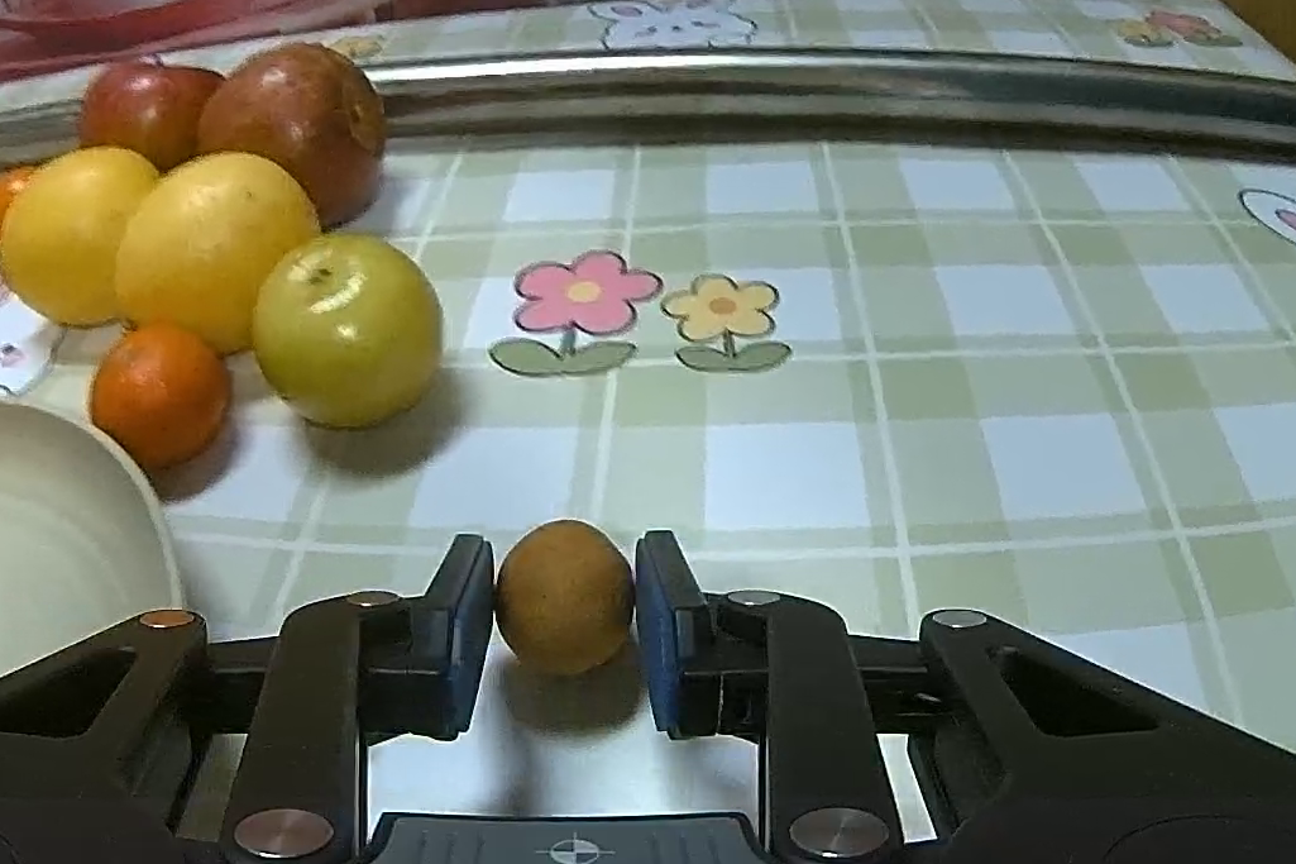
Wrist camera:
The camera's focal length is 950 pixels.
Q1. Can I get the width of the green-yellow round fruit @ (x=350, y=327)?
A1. approx. 4.5 centimetres

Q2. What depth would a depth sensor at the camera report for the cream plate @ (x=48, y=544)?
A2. approx. 20.5 centimetres

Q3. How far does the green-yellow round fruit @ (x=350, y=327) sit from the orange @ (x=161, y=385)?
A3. approx. 5.3 centimetres

